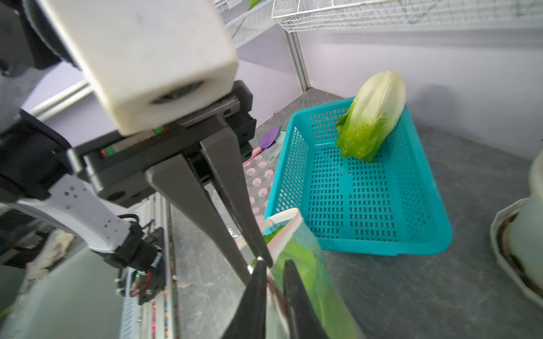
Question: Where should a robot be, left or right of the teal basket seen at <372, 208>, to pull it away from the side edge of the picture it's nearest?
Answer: Left

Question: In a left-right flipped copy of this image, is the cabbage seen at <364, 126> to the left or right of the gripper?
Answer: Left

